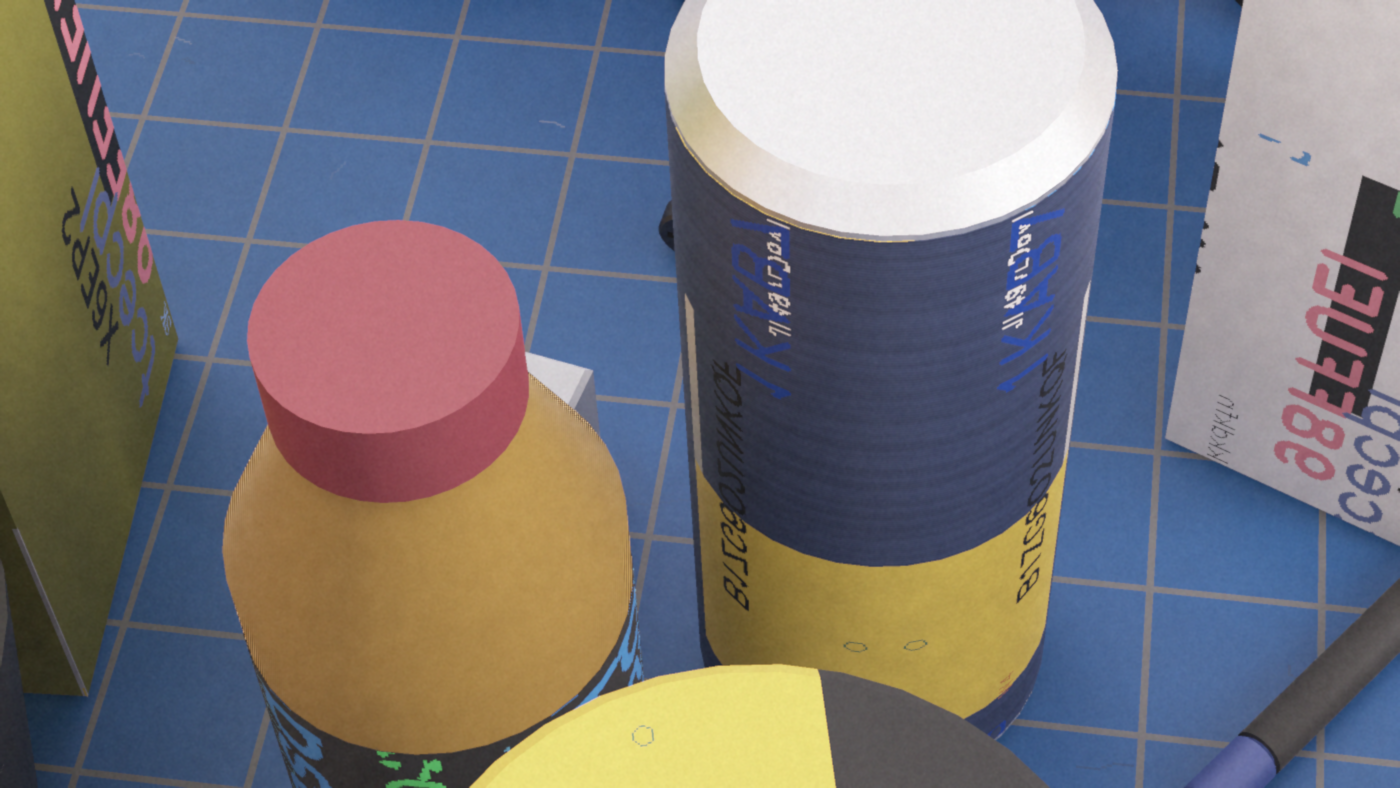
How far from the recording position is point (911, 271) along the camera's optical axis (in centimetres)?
30.2

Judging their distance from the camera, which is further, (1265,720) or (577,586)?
(1265,720)

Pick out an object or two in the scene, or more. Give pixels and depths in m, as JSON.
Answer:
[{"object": "bottle", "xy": [419, 519], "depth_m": 0.299}]

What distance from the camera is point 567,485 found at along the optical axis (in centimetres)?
31.2

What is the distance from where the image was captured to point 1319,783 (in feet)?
1.312

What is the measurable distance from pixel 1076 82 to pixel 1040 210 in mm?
16

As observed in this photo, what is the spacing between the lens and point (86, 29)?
0.505m

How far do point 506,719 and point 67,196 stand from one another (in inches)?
4.87

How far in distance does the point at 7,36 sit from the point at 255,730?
0.114 metres

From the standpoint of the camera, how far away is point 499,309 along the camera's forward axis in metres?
0.294

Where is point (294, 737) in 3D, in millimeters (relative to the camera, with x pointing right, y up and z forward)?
(-50, -43, 332)

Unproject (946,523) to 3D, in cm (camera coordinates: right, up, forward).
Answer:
(3.2, -1.7, 34.4)

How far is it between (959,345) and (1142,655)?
11.6cm

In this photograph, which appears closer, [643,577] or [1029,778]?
[1029,778]

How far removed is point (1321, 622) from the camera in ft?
1.368

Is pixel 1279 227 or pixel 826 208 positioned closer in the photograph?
pixel 826 208

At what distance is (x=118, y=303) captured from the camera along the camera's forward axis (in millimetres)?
422

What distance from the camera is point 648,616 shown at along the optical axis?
422 millimetres
